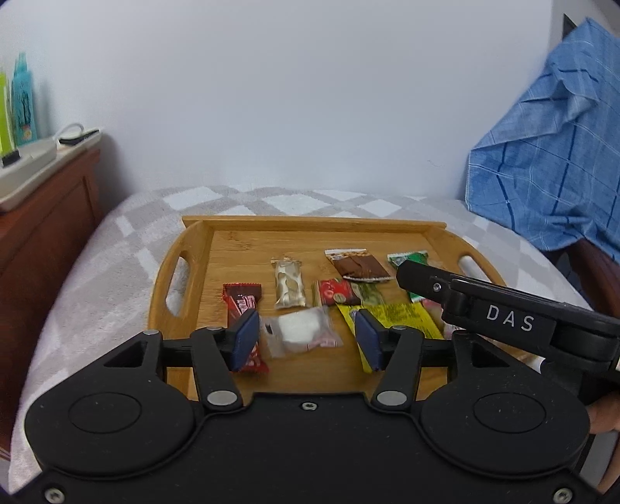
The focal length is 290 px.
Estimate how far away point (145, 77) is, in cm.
40.3
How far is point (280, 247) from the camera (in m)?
0.351
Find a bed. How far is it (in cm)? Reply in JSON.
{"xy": [97, 271], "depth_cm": 30.3}
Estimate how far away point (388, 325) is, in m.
0.249
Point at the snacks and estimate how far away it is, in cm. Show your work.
Position in the image: (289, 289)
Opposite edges: (275, 283), (302, 283)
Apparent size = 302 - 275 = 27 px
Real size: about 2.7 cm
Depth = focal length * real size / apparent size = 290 * 2.7 / 27 = 29.0 cm
